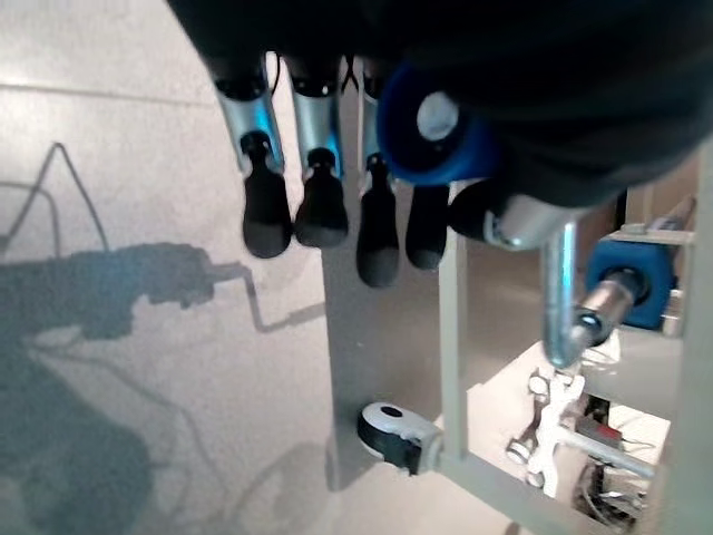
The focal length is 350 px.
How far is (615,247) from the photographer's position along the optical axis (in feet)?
0.751

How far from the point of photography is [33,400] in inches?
13.83

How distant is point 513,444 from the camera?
45.17 inches

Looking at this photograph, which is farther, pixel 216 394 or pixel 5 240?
pixel 216 394

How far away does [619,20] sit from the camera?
0.147ft

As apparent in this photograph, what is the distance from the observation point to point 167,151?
403 mm

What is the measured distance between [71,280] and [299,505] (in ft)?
1.559

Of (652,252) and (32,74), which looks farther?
(32,74)

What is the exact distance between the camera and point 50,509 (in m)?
0.370

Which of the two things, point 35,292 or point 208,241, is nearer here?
point 35,292

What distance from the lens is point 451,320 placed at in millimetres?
510

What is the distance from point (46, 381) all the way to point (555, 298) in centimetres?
46.5

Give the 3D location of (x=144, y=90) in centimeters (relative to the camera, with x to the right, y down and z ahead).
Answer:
(-23.9, -21.2, 37.9)

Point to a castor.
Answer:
(391, 429)

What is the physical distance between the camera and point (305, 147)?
126mm

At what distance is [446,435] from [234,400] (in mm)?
326

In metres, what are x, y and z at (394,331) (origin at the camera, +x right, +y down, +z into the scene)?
(0.061, 0.091, 0.711)

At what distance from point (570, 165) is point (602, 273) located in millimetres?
205
